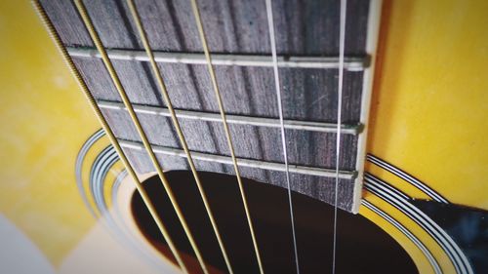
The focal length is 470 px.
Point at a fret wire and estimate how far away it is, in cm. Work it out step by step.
Pixel: (224, 58)
Edges: (69, 53), (365, 64)
Size in pixels = sqrt((365 - 69)**2 + (64 - 53)**2) = 296 px
True size ~ 5.4 cm
Distance = focal length * true size / size in pixels = 470 * 5.4 / 296 = 8.6 cm
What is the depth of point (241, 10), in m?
0.08
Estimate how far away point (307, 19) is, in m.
0.08
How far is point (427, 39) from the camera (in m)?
0.08
